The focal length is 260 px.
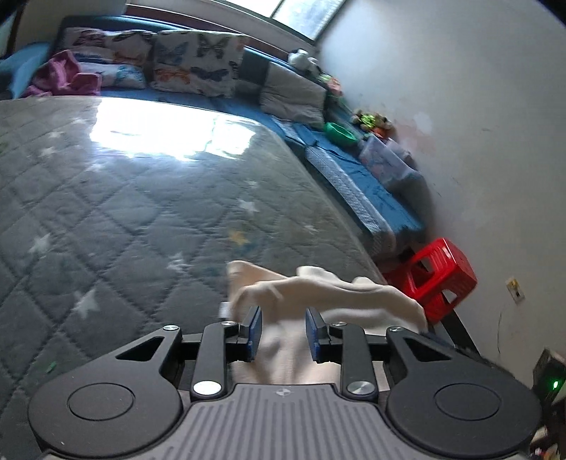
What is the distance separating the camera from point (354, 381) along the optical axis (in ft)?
0.215

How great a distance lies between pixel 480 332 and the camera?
1468mm

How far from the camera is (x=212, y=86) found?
1.429 meters

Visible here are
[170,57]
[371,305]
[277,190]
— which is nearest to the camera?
[371,305]

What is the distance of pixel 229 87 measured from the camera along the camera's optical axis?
1515 mm

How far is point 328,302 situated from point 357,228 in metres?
1.234

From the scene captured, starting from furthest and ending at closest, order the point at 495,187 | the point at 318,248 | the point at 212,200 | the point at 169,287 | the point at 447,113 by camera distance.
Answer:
the point at 447,113 > the point at 495,187 > the point at 318,248 > the point at 212,200 > the point at 169,287

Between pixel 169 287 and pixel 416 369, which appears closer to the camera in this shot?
pixel 416 369

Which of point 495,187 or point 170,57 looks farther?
point 495,187

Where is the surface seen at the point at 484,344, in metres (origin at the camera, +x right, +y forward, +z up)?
(1.474, 1.436, -0.697)

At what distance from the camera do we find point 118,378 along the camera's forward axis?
5.7cm

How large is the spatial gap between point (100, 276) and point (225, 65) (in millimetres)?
1752

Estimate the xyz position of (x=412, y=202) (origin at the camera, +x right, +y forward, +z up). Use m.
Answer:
(0.992, 1.851, 0.366)

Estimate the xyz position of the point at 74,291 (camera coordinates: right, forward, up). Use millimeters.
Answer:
(-155, 147, -31)

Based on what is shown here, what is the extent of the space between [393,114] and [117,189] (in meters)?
2.237

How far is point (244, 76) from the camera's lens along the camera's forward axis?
1603 mm

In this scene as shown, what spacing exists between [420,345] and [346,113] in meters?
2.356

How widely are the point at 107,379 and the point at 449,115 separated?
2.206 m

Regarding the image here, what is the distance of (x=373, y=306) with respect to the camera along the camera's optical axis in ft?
0.867

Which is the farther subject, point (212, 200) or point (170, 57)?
point (170, 57)

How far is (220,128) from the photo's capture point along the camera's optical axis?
0.437m

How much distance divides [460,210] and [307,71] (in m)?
1.646

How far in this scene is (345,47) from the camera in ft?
6.805
